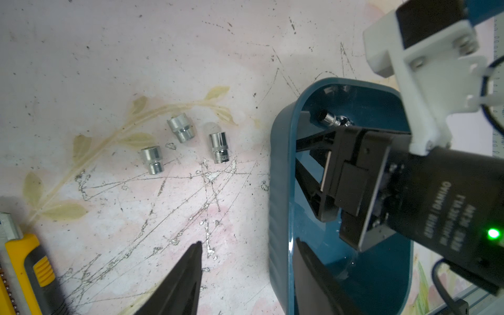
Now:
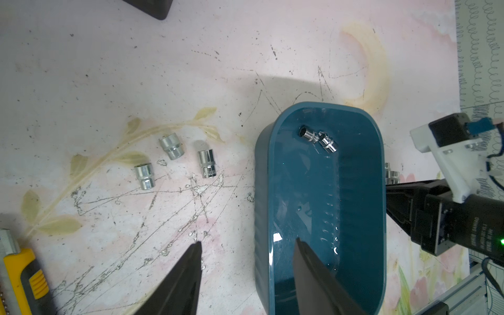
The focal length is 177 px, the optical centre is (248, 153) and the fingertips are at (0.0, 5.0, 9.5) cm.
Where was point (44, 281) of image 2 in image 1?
[49, 269]
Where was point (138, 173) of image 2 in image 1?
[146, 156]
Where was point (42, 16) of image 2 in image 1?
out of view
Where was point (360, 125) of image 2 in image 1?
[387, 108]
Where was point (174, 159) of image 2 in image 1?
[184, 142]
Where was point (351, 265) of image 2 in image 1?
[371, 259]
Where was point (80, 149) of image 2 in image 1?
[83, 129]
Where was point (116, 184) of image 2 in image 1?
[123, 168]
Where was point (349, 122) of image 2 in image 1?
[375, 104]
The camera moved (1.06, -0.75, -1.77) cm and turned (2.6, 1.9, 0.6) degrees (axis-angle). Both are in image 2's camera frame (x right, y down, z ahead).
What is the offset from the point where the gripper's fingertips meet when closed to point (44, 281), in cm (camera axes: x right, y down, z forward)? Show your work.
In image 1: (49, 269)
Lens distortion: small
Corrected for the turn = (49, 269) rotated by (-2.6, -1.9, -0.6) degrees = (30, 288)
Disparity in x = 30 - 44 = -14 px
Pixels from centre = 30 - 248 = -218 px
Depth = (focal length * move right - pixels from centre * move ahead) / disparity = (177 * 1.06 - (-218) * (-1.77)) / (-14) = (187.62 - 385.86) / (-14) = -198.24 / (-14) = 14.2 cm
Right of the camera ~ -16.4 cm
Down from the camera ~ 9.7 cm
Offset = (right, down, depth) - fingertips = (-16.4, 9.7, 14.2) - (0.0, 5.0, 9.5) = (-16.4, 4.7, 4.7) cm
Is that point where the fingertips would close? no
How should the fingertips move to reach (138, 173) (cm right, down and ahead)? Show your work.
In image 1: (146, 156)
Lens distortion: small
Corrected for the turn = (146, 156) rotated by (-2.6, -1.9, -0.6) degrees = (138, 165)
Disparity in y = 165 - 173 = -8 px, too small to triangulate
Depth by eye ~ 17.1 cm
Right of the camera = (x - centre x) * depth / focal length = (138 - 248) * 17.1 / 177 = -10.6 cm
Down from the camera = (y - centre y) * depth / focal length = (173 - 153) * 17.1 / 177 = 1.9 cm
Offset = (right, down, depth) - fingertips = (-10.6, 1.9, 17.1) - (0.0, 5.0, 9.5) = (-10.6, -3.1, 7.6) cm
Is that point where the fingertips would close? no
